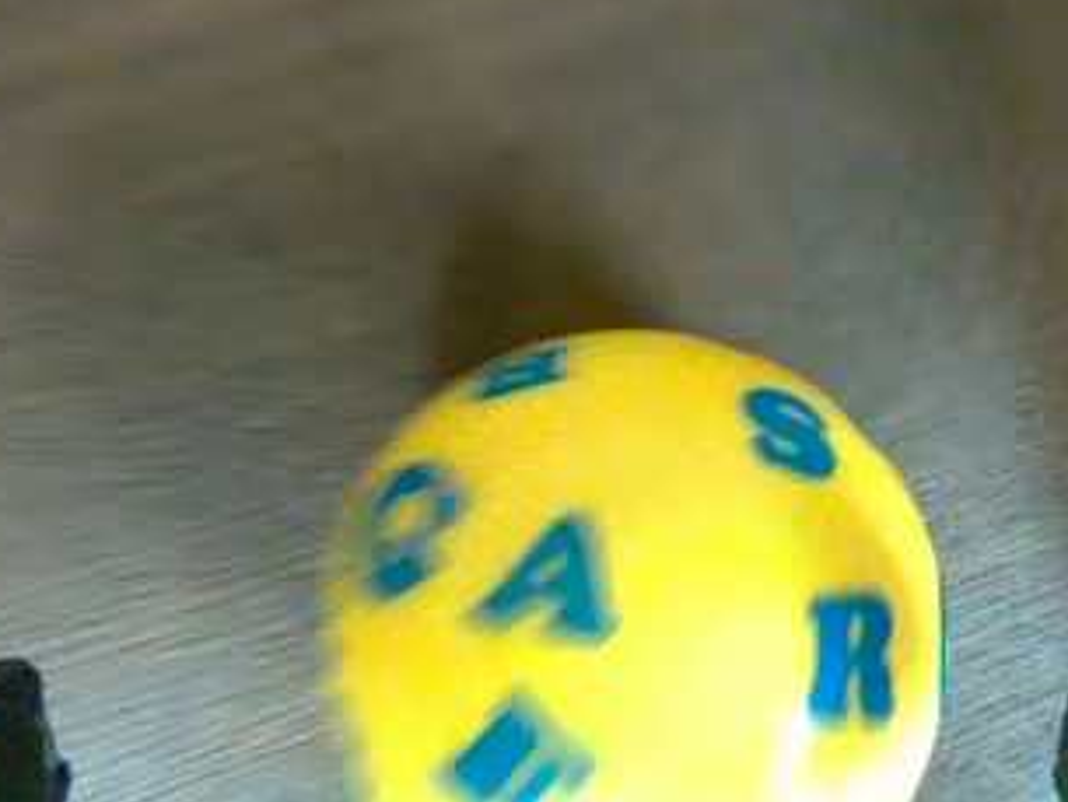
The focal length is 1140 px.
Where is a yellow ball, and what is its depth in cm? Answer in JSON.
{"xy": [642, 632], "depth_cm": 9.8}
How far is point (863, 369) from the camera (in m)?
0.161
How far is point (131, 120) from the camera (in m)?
0.145
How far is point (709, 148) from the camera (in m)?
0.152
